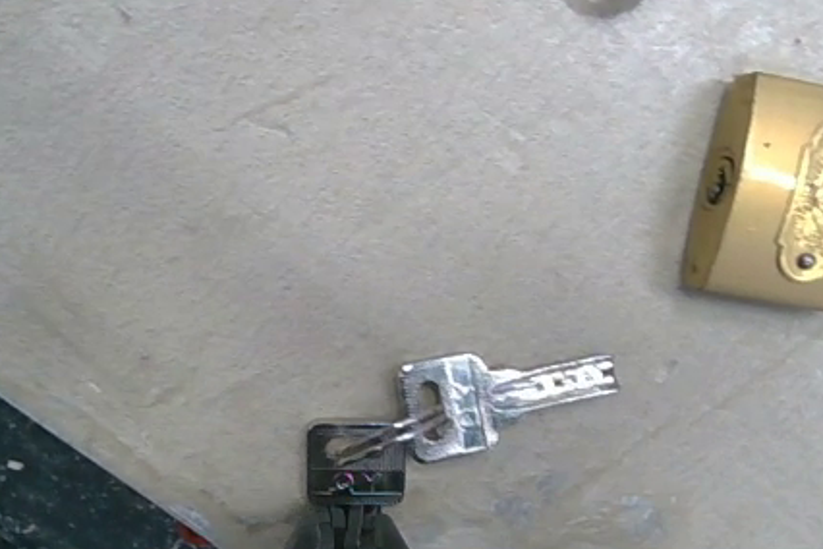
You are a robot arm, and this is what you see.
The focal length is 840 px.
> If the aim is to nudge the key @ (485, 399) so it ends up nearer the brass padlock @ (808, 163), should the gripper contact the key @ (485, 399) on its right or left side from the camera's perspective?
Left.
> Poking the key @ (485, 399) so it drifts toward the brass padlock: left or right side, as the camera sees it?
Left.
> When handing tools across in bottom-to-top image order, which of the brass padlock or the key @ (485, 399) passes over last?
The brass padlock.
